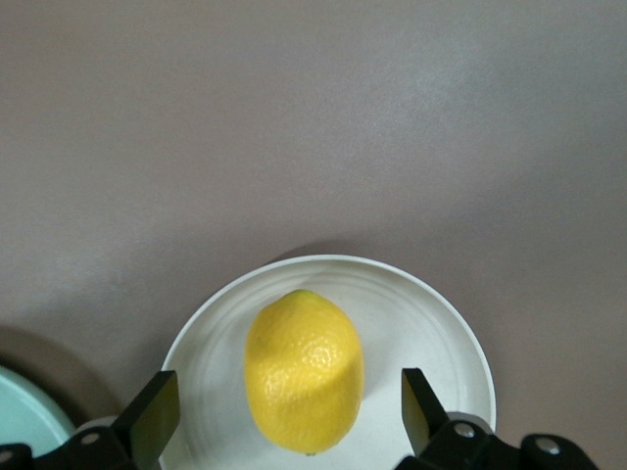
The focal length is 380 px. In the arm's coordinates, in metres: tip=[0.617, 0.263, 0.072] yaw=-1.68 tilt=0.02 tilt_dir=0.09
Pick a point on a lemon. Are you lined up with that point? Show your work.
Lemon: pixel (304, 356)
Going straight down, the gripper lands at: (292, 361)
Gap right in the picture ≈ 0.006 m
Gap up in the picture ≈ 0.002 m
Picture right, in the arm's axes = (cos(yaw), sin(yaw)) = (cos(-1.68), sin(-1.68)) = (-0.109, -0.994)
Picture up, in the arm's axes = (-sin(yaw), cos(yaw)) = (0.994, -0.109)
Move = gap right × picture right + gap up × picture up = 0.006 × (-0.109, -0.994) + 0.002 × (0.994, -0.109) = (0.001, -0.006) m
Goal = tip + move = (0.617, 0.263) + (0.001, -0.006) = (0.618, 0.257) m
Length of the move = √(0.001² + (-0.006)²) = 0.006 m
Lined up (within 0.02 m)? 0.006 < 0.02, so yes
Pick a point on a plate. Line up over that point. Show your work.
Plate: pixel (408, 327)
Going straight down, the gripper lands at: (292, 361)
Gap right in the picture ≈ 0.068 m
Gap up in the picture ≈ -0.003 m
Picture right, in the arm's axes = (cos(yaw), sin(yaw)) = (cos(-1.68), sin(-1.68)) = (-0.109, -0.994)
Picture up, in the arm's axes = (-sin(yaw), cos(yaw)) = (0.994, -0.109)
Move = gap right × picture right + gap up × picture up = 0.068 × (-0.109, -0.994) + (-0.003) × (0.994, -0.109) = (-0.010, -0.067) m
Goal = tip + move = (0.617, 0.263) + (-0.010, -0.067) = (0.607, 0.196) m
Length of the move = √((-0.010)² + (-0.067)²) = 0.068 m
Lined up to begin with (within 0.02 m)? 0.068 ≥ 0.02, so no
